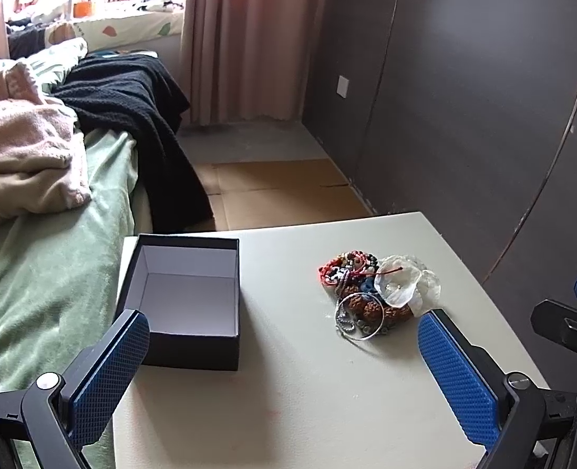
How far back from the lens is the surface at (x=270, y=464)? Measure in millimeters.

Roughly 208 mm.

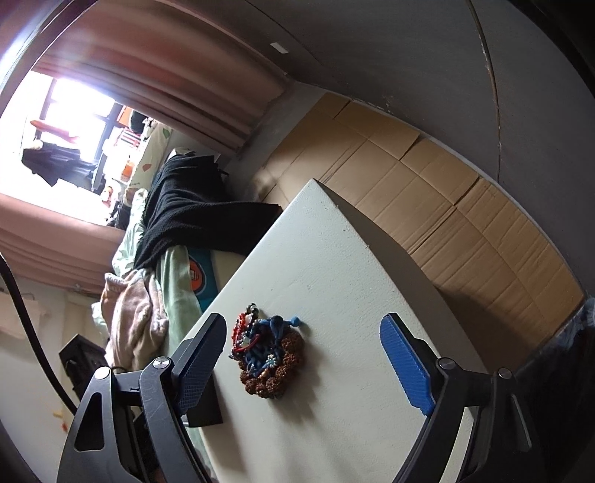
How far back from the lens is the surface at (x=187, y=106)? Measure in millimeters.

Roughly 1035 mm.

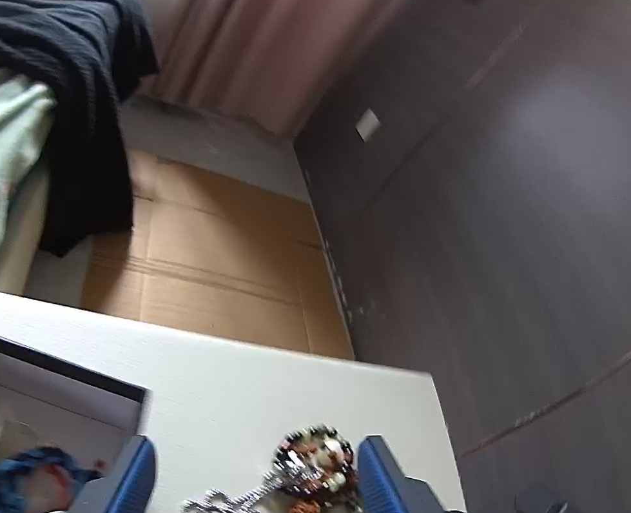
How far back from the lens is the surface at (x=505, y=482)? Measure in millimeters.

Roughly 573 mm.

